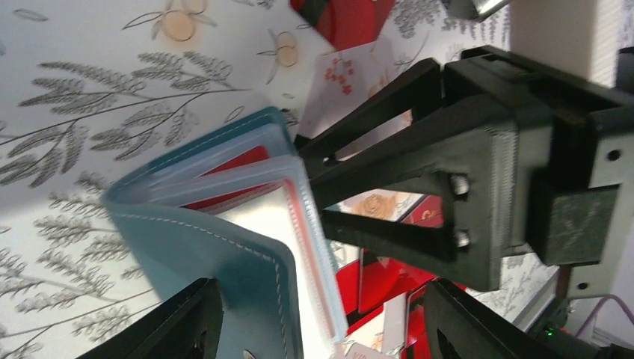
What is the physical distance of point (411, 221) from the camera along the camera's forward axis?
0.23 metres

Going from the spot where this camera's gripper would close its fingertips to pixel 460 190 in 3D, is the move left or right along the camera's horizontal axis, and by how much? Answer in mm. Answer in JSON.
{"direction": "right", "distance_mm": 41}

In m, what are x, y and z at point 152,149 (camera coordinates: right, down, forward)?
(-0.064, -0.011, 0.124)

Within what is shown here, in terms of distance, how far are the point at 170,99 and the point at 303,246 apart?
0.251 ft

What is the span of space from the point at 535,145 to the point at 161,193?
0.12 m

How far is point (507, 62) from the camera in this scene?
0.397 ft

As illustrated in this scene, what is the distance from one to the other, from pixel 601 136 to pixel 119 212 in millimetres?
140

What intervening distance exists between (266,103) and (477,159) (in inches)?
3.70

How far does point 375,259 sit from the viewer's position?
0.21 meters

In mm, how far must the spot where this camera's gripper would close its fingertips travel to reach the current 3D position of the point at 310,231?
30

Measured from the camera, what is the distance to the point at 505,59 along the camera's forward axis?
12.3cm

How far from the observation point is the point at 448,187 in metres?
0.10

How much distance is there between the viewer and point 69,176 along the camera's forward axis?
0.363 feet

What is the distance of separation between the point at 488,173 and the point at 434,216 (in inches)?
6.38

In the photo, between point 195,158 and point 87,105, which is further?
point 195,158

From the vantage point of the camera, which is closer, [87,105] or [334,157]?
[87,105]

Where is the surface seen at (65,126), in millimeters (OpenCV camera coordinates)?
(-85, -17, 107)

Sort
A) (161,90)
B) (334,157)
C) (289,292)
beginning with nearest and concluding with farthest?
(289,292) → (161,90) → (334,157)

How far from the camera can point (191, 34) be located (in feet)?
0.41

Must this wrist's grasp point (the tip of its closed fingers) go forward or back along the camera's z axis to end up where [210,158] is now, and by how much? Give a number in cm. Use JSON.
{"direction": "forward", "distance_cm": 3.6}

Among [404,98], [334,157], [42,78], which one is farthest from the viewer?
[334,157]

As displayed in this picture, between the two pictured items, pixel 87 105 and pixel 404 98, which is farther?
pixel 404 98

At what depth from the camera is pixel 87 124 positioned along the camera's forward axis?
0.11 meters

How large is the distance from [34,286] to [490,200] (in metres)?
0.15

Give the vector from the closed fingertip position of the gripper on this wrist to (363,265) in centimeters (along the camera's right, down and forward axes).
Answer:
(2.7, 2.2, 11.4)

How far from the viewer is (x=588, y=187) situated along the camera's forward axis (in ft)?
0.26

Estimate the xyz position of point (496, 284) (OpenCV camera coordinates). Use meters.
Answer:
(0.060, 0.036, 0.109)
